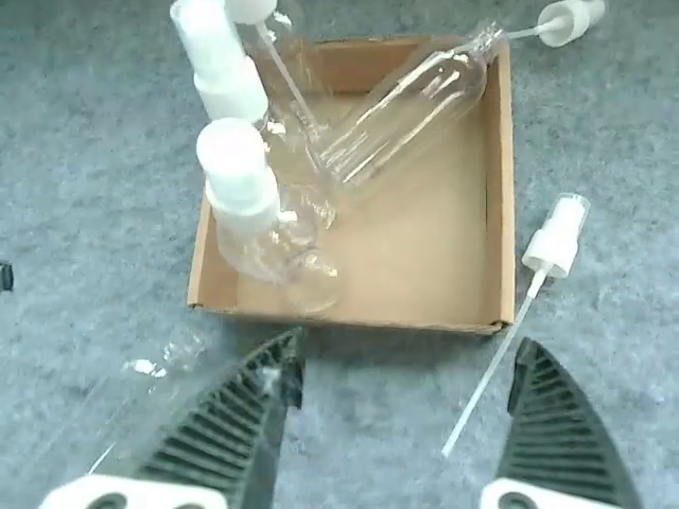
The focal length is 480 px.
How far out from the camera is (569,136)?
0.268m

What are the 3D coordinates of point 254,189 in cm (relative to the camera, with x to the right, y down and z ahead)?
(-2.9, -2.0, 14.3)

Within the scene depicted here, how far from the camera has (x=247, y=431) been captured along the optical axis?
0.094 m

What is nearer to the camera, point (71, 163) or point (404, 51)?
point (404, 51)

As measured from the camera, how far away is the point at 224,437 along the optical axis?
0.090 meters

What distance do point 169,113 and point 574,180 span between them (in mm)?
255

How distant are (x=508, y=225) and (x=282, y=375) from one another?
146mm

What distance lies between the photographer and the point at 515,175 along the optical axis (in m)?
0.267

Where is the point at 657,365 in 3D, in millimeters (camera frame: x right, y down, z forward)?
(145, 52, 228)

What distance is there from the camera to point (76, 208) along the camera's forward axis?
0.309 metres

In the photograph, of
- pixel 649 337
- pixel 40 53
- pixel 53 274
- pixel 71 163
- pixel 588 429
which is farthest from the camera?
pixel 40 53

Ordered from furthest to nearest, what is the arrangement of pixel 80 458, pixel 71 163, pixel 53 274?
pixel 71 163
pixel 53 274
pixel 80 458

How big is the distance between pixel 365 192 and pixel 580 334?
0.446 ft

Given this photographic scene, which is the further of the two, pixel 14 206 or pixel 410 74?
pixel 14 206

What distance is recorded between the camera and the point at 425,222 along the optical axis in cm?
26.7

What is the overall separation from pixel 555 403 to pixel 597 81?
0.242 metres

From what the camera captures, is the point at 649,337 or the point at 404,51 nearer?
the point at 649,337

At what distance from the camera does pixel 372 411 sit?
0.797ft

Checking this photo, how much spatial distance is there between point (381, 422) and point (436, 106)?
165 millimetres

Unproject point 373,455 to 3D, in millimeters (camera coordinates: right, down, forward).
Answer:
(11, 99, 237)

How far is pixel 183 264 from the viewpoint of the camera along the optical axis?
0.937ft

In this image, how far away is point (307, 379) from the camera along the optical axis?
0.253 meters

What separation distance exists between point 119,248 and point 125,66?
0.137 metres
